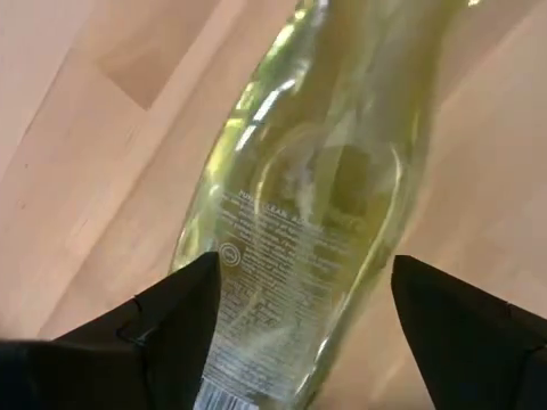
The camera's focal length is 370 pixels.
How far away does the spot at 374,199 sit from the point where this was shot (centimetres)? 14.3 cm.
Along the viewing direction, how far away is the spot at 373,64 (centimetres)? 13.4 cm.
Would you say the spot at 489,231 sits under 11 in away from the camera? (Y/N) Y.
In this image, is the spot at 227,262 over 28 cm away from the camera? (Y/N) N.
